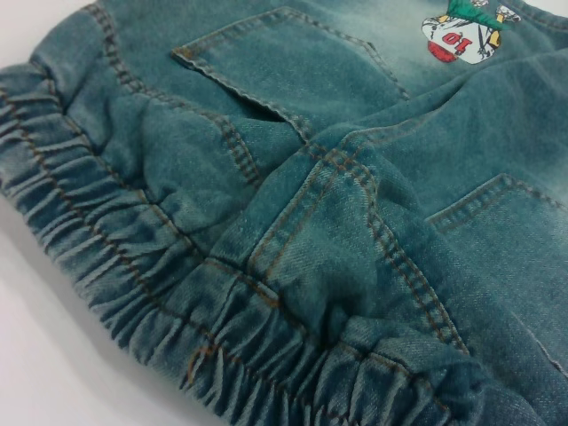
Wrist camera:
the surface at x=146, y=67 camera distance - 26.6 cm
Euclidean the surface at x=91, y=67–the surface at x=207, y=366 - 15.0 cm
the surface at x=162, y=161 z-depth - 22.8 cm
camera depth of the surface at x=141, y=39 - 27.6 cm
estimated 3D distance, the surface at x=146, y=67 to the surface at x=162, y=161 - 6.5 cm
true distance the surface at x=87, y=27 to the surface at x=141, y=39 - 2.7 cm
